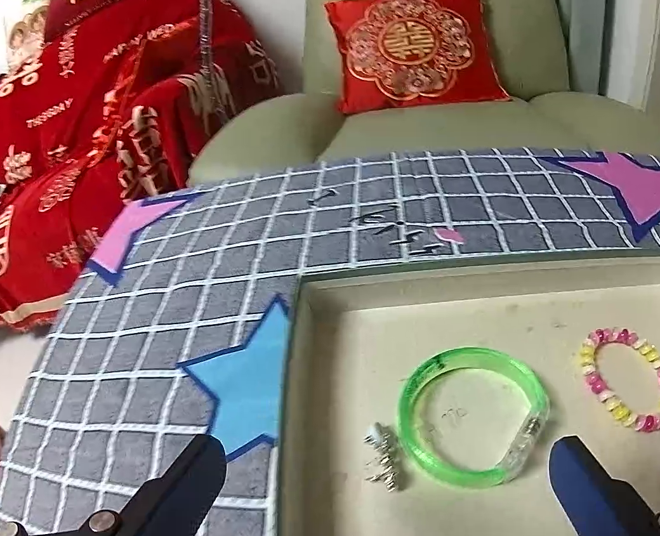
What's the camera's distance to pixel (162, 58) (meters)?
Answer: 0.822 m
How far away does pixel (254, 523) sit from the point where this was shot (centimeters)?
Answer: 16.3 cm
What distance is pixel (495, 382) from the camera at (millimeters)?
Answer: 193 mm
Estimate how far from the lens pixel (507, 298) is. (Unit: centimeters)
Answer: 23.7 cm
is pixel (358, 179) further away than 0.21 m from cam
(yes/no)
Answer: Yes
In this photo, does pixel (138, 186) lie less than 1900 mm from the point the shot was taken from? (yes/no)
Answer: Yes
